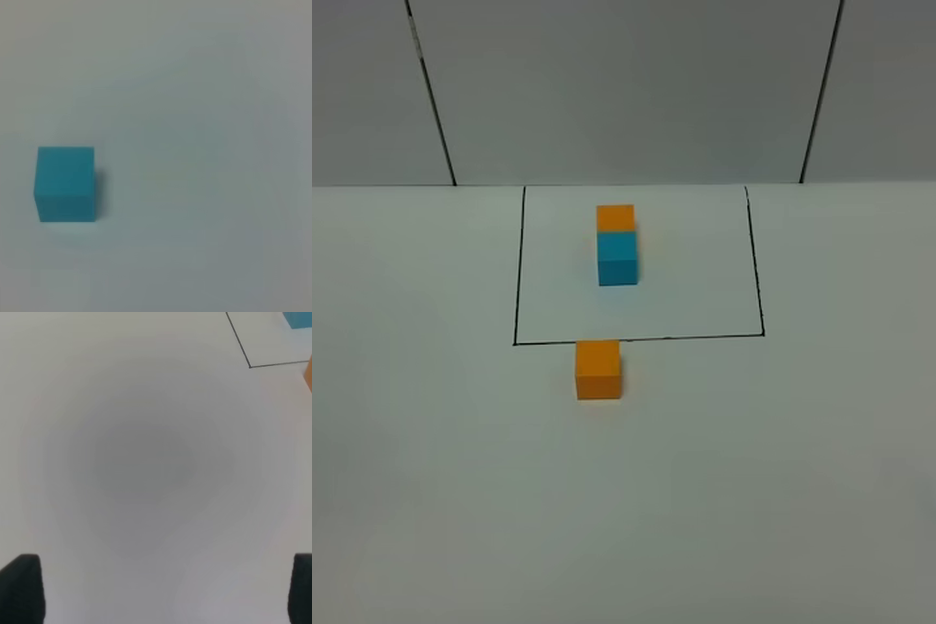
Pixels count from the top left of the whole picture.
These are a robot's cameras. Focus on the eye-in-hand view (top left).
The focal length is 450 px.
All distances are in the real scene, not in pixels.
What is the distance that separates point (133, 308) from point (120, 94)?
0.20m

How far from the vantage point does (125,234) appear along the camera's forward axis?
1.156 feet

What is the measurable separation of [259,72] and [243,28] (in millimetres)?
67

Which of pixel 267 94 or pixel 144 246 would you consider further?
pixel 267 94

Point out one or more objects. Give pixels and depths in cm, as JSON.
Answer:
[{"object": "loose teal-blue block", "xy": [65, 183], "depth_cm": 32.5}]

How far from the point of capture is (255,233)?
0.36 meters

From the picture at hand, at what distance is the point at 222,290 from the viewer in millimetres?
332

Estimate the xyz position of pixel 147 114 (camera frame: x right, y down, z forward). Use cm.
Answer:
(-0.9, -3.9, 42.3)

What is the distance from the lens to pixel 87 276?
13.01 inches

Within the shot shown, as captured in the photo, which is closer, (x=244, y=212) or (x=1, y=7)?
(x=244, y=212)

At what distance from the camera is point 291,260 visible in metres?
0.35

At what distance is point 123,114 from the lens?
0.42 meters

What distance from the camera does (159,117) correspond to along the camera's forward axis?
16.63 inches

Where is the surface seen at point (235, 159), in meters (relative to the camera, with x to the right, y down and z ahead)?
(0.069, 0.003, 0.400)

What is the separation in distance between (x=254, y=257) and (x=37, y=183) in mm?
172

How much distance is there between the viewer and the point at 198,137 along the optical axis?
1.350 feet

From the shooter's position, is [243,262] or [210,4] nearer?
[243,262]

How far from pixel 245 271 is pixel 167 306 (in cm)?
6.4
